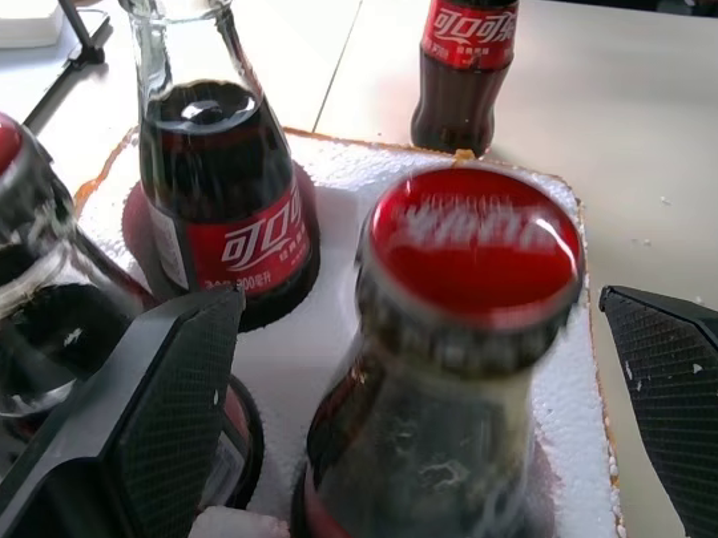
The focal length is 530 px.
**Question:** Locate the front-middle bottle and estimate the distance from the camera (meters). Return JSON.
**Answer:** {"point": [462, 342], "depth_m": 0.067}

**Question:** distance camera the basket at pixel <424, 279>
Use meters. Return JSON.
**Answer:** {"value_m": null}

